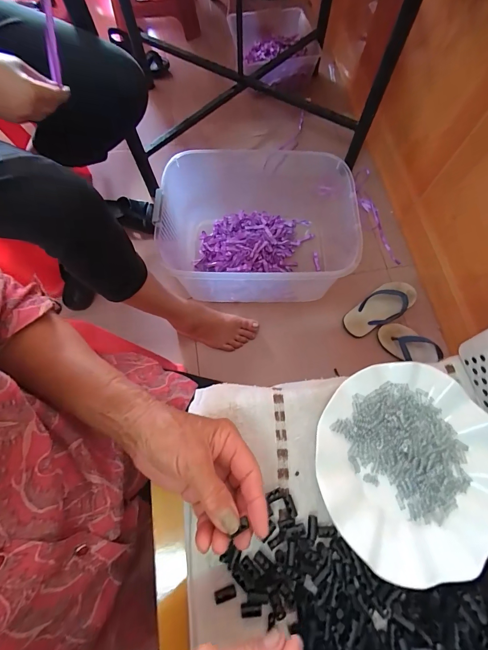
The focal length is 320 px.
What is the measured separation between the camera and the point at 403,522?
321mm

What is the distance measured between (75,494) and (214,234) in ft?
2.487

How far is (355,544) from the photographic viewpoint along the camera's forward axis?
0.306 meters

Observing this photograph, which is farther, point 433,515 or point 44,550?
point 433,515

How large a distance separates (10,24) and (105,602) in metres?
0.771

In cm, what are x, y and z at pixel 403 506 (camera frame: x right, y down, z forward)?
(15.8, 17.2, 32.6)

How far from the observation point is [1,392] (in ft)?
0.805

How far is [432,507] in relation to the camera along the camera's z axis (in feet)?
1.050

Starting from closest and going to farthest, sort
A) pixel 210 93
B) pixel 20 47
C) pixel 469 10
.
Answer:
pixel 20 47
pixel 469 10
pixel 210 93

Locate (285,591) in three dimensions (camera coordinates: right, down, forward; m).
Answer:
(0.040, 0.234, 0.316)

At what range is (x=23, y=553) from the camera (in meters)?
0.269

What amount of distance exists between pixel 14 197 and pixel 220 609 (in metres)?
0.542

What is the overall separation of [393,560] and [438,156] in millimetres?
940

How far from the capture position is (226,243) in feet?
3.017

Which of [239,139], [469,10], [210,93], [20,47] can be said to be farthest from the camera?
[239,139]

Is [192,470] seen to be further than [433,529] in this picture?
No

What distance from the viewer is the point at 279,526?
326 mm

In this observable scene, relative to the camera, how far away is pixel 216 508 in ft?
0.911

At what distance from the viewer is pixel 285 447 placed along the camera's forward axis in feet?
1.139

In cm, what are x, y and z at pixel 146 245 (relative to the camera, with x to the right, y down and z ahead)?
(-30.5, -26.8, 99.6)

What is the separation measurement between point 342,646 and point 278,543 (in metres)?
0.084

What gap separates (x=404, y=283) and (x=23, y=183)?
90.5 centimetres
